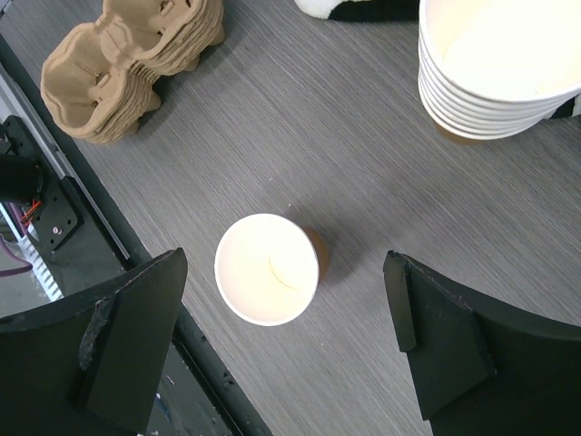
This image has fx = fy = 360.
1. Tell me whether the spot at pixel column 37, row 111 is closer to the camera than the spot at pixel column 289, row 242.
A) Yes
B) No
B
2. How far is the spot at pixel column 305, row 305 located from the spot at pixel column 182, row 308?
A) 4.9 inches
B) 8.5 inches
B
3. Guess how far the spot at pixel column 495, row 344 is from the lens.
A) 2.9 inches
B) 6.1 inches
A
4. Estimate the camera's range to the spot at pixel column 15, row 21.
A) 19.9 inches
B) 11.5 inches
A
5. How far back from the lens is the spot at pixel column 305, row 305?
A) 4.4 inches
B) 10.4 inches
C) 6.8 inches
B
